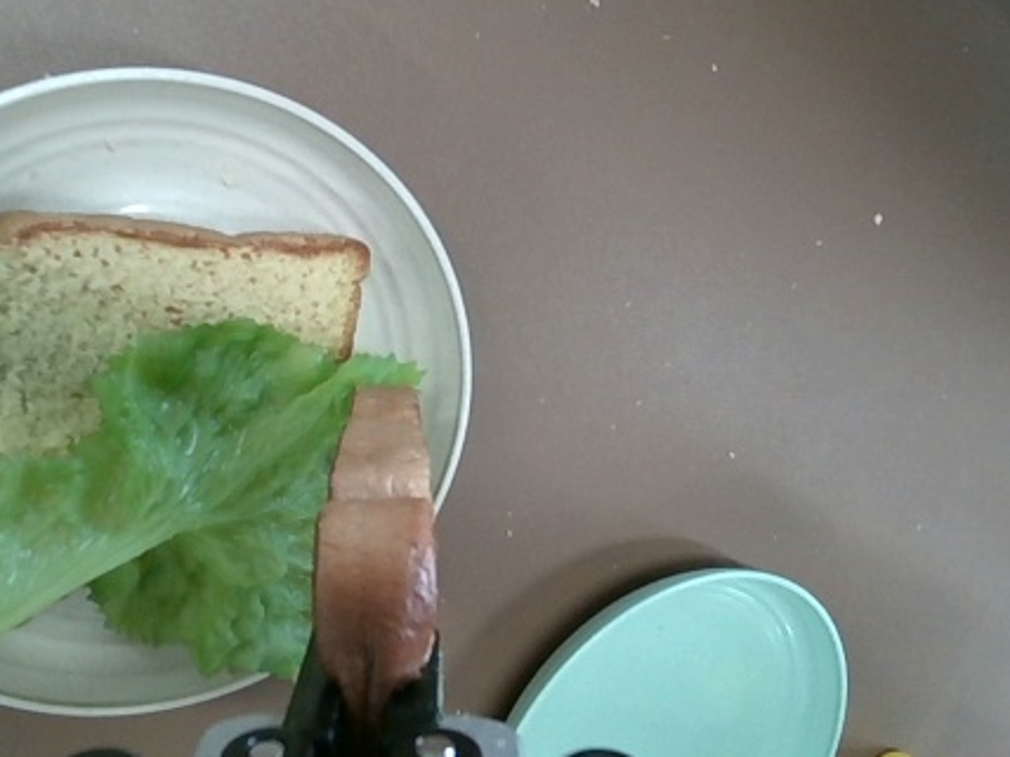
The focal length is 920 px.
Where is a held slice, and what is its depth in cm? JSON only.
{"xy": [378, 550], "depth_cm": 13.9}
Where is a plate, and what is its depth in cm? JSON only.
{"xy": [140, 135], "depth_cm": 26.7}
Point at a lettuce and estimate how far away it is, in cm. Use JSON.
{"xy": [140, 491], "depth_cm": 25.5}
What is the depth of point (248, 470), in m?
0.267
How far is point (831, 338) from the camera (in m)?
0.424
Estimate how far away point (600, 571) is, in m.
0.401
